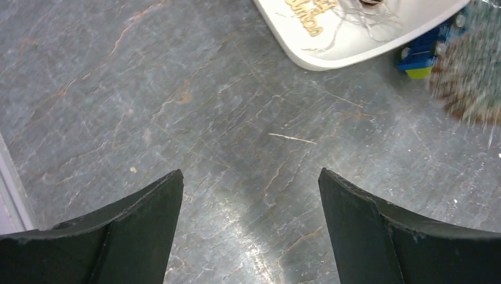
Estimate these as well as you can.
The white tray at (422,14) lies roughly 15.7 inches from the fingertips.
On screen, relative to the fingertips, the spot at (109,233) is lower.
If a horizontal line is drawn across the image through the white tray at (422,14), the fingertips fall below it.
